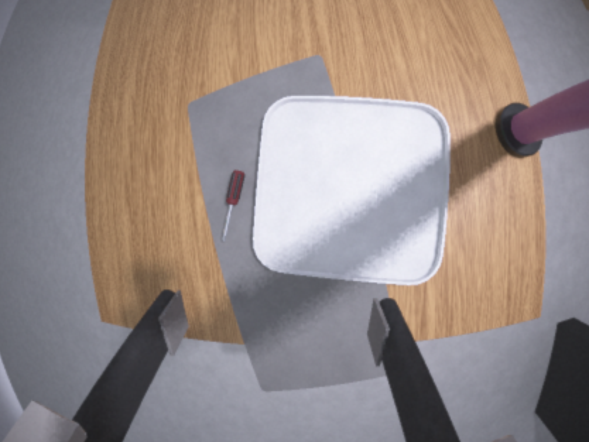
- What distance is pixel (x=147, y=136) from the camera at in inches?
= 18.9
- What distance is the screwdriver near (x=233, y=195) from the camera at in inches?
= 16.6
- What distance is the tray near (x=352, y=189) from the camera at in inches?
= 15.8
- What distance is pixel (x=26, y=283) from the camera at in inches?
= 61.4
- What distance is pixel (x=413, y=151) from the camera at in inches?
= 15.0
- What distance is pixel (x=116, y=194) from the camera at in inches?
= 19.8
- Depth to pixel (x=81, y=383), please. Give it in inches.
= 57.5
- Which one is more in the foreground, pixel (x=346, y=211) or pixel (x=34, y=283)?
= pixel (x=346, y=211)
